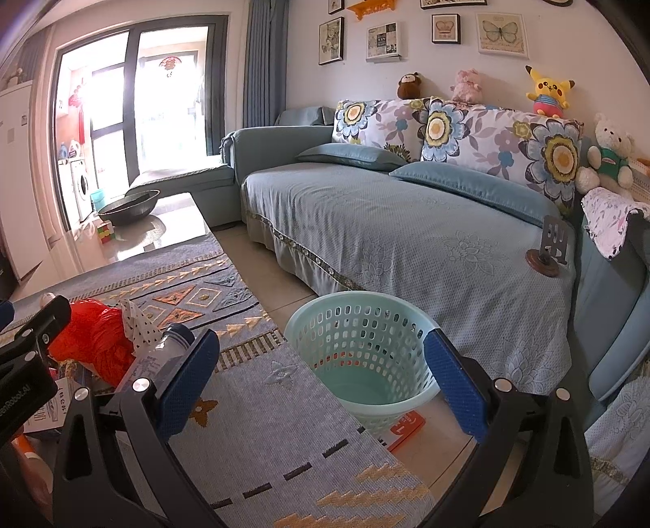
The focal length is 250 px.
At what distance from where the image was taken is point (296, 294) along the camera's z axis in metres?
1.014

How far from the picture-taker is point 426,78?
43.09 inches

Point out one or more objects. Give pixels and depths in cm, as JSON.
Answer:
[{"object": "green basket", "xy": [362, 349], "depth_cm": 53.7}]

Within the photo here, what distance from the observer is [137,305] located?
1.091 ft

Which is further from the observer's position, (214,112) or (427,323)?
(214,112)

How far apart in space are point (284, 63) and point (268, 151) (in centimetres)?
168.5

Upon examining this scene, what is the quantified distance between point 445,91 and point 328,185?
98.1cm

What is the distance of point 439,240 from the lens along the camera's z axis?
0.504 meters

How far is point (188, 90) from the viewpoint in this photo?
6.234 ft

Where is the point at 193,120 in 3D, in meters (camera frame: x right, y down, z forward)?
(-1.424, -1.549, 2.115)

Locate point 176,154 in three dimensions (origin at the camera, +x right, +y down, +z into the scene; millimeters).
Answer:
(-1601, -1184, 2184)

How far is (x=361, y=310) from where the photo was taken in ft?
1.639

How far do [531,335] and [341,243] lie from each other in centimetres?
55.0

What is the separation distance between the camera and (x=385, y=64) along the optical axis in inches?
49.84

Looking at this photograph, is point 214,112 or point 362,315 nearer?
point 362,315

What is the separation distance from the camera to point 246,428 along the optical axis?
0.630 feet

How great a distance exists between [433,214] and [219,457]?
0.666 m

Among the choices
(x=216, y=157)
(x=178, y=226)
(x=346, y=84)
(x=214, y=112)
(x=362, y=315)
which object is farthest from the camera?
(x=214, y=112)
